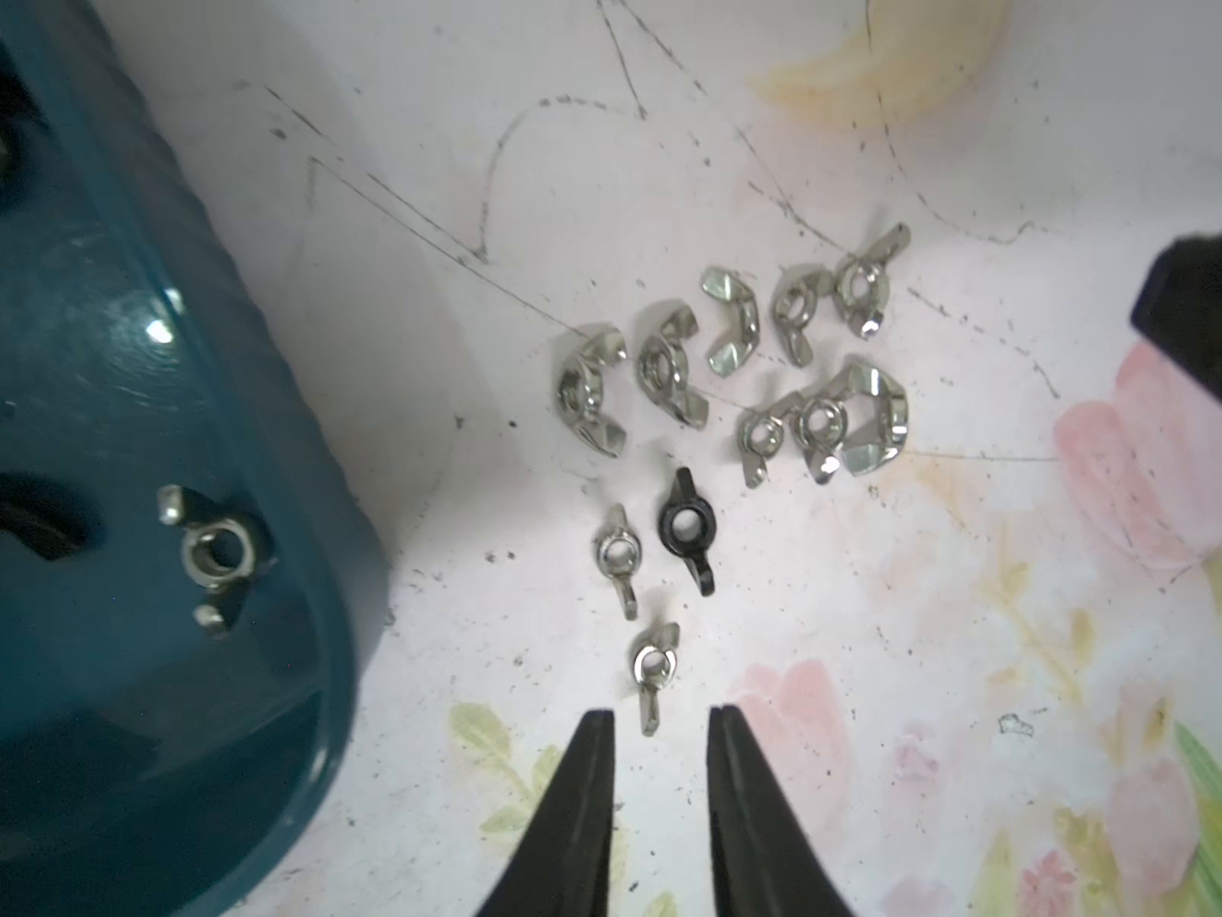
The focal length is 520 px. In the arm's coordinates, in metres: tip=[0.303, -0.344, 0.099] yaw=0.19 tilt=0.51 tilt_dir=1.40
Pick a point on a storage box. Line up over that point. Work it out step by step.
Storage box: at (97, 358)
Where the gripper would land: (615, 606)
Error right in the image: about -0.147 m
Error up in the image: about 0.075 m
Image right, in the arm's axes = (cos(yaw), sin(yaw)) = (cos(0.19), sin(0.19)) = (0.982, 0.189)
Image up, in the arm's axes = (-sin(yaw), cos(yaw)) = (-0.189, 0.982)
Move = error right * image right + error up * image up = -0.147 * (0.982, 0.189) + 0.075 * (-0.189, 0.982) = (-0.159, 0.046) m
Goal = tip + move = (0.303, -0.344) + (-0.159, 0.046) = (0.144, -0.298) m
Distance to move = sqrt((-0.159)^2 + 0.046^2) = 0.166 m
Lined up to begin with (within 0.02 m)? 0.166 >= 0.02, so no
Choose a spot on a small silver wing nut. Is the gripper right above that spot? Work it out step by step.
Small silver wing nut: at (653, 675)
Where the gripper would land: (615, 606)
Error right in the image: about 0.013 m
Error up in the image: about -0.023 m
Image right, in the arm's axes = (cos(yaw), sin(yaw)) = (cos(0.19), sin(0.19)) = (0.982, 0.189)
Image up, in the arm's axes = (-sin(yaw), cos(yaw)) = (-0.189, 0.982)
Move = error right * image right + error up * image up = 0.013 * (0.982, 0.189) + (-0.023) * (-0.189, 0.982) = (0.017, -0.020) m
Goal = tip + move = (0.303, -0.344) + (0.017, -0.020) = (0.320, -0.364) m
Distance to move = sqrt(0.017^2 + (-0.020)^2) = 0.026 m
Lined up (within 0.02 m)? 0.026 >= 0.02, so no
